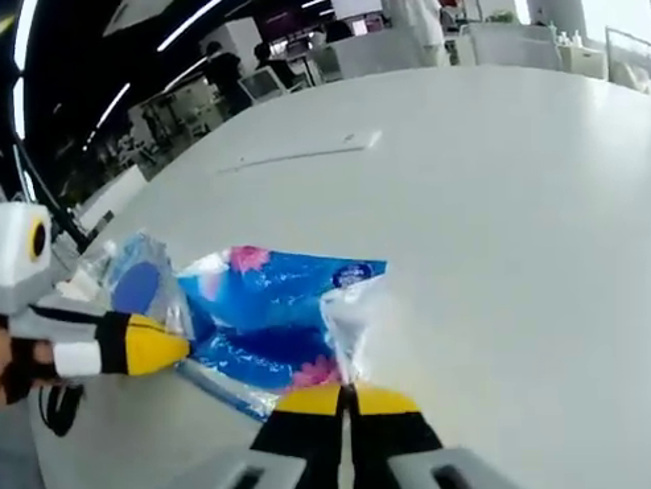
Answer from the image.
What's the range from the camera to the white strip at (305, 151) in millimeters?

368 mm.

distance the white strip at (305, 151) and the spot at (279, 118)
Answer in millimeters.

321 mm.

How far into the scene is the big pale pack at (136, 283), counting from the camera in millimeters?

257 mm.

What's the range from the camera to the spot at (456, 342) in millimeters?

118 mm.

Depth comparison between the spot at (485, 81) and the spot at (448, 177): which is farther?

The spot at (485, 81).

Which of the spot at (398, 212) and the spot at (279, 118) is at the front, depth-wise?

The spot at (398, 212).

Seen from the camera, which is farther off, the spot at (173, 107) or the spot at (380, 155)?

The spot at (173, 107).

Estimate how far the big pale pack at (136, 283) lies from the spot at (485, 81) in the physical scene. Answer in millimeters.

688 mm.

